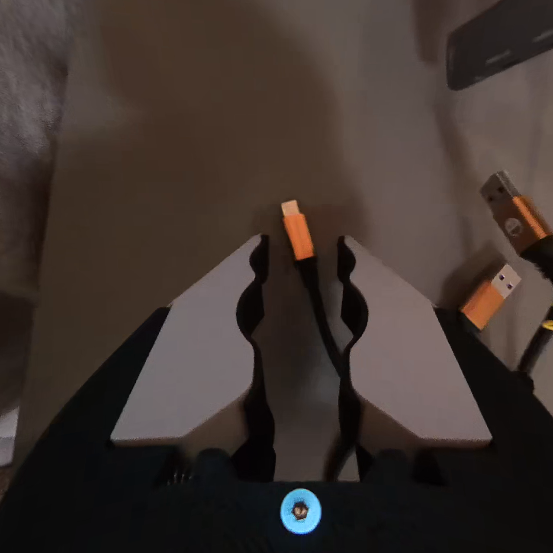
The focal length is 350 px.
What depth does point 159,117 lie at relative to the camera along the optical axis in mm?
169

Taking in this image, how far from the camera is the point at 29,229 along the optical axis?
17.6 cm

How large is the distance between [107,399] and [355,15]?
18.3 centimetres

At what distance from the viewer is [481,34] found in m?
0.118

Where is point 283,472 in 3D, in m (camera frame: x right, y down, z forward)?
(0.004, 0.089, 0.160)

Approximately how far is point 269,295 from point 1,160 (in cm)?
13.2

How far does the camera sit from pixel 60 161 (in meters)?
0.174

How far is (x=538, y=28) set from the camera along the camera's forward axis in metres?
0.099

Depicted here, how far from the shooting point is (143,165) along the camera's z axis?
17.0 cm

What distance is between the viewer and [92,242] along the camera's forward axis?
0.564 feet

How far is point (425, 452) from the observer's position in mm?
62

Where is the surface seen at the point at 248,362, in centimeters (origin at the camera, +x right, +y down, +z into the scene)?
(-0.6, 1.9, 8.0)

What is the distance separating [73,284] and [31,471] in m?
0.125

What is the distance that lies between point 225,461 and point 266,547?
16 mm

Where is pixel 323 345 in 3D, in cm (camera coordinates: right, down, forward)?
(2.2, 3.1, 15.9)

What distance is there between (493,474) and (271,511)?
0.037 meters

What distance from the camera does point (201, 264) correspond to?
166mm
